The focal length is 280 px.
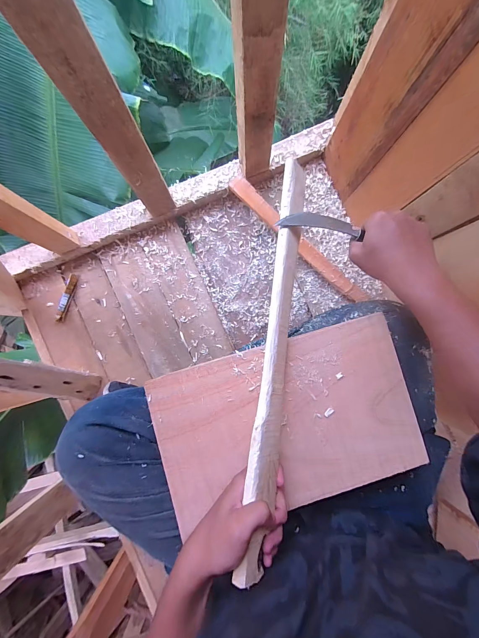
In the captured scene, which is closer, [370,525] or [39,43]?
[39,43]

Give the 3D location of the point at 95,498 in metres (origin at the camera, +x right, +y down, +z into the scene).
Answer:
(-0.180, 0.224, 0.346)

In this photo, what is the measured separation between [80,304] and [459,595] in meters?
0.672

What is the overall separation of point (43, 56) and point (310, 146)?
1.501ft

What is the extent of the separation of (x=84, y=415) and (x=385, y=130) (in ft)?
1.843

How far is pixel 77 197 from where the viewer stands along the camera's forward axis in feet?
3.659

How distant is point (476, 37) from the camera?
0.251 metres

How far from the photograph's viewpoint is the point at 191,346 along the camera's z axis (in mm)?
590

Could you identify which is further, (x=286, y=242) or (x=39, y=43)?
(x=286, y=242)

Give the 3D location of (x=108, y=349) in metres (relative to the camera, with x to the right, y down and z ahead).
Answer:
(-0.278, 0.066, 0.591)

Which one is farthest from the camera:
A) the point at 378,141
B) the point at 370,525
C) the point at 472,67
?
the point at 378,141

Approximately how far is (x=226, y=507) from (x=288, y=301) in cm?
24.0

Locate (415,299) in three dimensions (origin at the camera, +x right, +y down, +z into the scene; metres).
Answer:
(0.207, -0.022, 0.327)

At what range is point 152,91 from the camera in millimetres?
1601

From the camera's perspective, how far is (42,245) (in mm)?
503

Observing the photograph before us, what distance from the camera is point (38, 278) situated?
1.933ft

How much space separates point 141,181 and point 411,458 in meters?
0.555

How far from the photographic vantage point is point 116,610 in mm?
499

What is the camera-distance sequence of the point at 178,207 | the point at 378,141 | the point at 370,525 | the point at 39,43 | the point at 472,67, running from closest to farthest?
the point at 39,43 → the point at 472,67 → the point at 370,525 → the point at 378,141 → the point at 178,207

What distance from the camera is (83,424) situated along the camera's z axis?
13.58 inches

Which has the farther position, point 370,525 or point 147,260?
point 147,260

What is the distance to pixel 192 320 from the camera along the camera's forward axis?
588 millimetres

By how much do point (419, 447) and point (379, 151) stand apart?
16.85 inches
